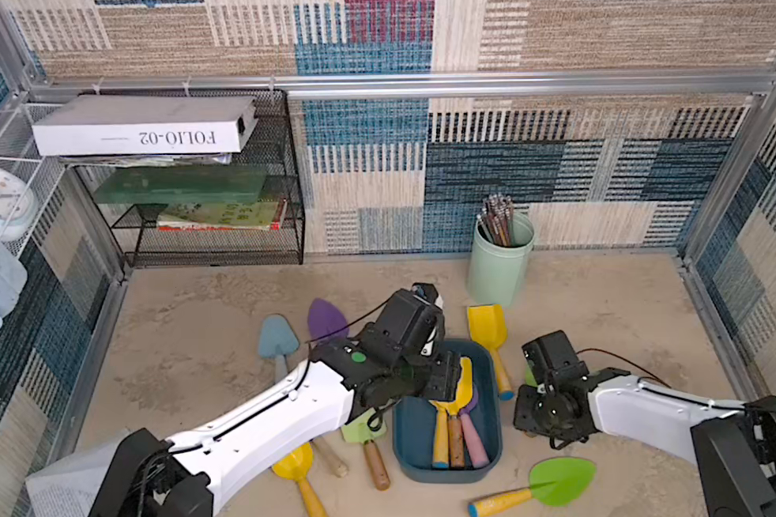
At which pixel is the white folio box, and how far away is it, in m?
(138, 130), 0.802 m
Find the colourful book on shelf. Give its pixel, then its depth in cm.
(249, 215), 102.5 cm
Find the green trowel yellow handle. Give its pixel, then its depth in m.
(555, 482), 0.924 m
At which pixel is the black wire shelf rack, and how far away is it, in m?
(245, 209), 1.043 m
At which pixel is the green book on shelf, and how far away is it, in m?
(122, 186), 1.011 m
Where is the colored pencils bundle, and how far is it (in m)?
(496, 215), 1.054 m
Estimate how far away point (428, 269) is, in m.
1.214
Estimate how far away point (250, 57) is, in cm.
93.5
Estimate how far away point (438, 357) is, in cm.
76.5
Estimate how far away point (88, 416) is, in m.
1.013
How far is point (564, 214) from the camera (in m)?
1.207
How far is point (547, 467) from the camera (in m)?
0.940
